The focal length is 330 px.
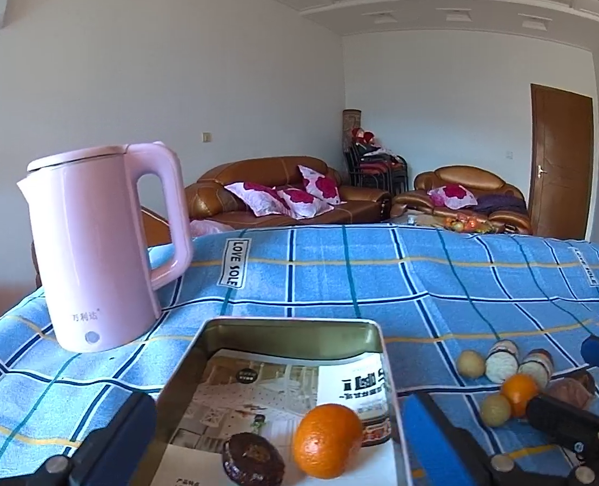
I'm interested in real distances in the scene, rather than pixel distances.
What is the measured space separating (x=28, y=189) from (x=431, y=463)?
39.3cm

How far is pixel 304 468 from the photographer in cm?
15.2

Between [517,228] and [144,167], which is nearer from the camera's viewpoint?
[144,167]

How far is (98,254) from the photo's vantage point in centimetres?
29.5

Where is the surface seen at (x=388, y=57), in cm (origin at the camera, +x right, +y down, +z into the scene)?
(126.4, -267.8, 404.5)

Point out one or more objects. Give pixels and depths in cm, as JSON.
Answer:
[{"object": "blue checked cloth", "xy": [396, 281], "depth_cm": 42.1}, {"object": "metal tray", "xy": [288, 329], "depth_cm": 27.6}, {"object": "pink kettle", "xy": [99, 248], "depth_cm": 29.5}, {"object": "dark brown fruit", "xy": [253, 461], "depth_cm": 15.0}]

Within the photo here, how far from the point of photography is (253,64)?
119.80 inches

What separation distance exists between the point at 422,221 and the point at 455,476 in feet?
7.375

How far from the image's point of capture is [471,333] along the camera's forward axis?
315 millimetres

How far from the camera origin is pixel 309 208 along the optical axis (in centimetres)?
267.9

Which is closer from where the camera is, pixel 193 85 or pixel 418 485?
pixel 418 485

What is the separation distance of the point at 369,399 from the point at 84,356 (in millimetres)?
291

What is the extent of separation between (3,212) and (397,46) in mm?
4766

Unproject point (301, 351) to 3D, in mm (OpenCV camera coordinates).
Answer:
(3, 96, 282)

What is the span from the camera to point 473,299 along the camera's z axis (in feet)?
1.259

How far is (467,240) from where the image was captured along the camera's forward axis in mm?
496

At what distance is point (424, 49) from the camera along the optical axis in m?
3.752
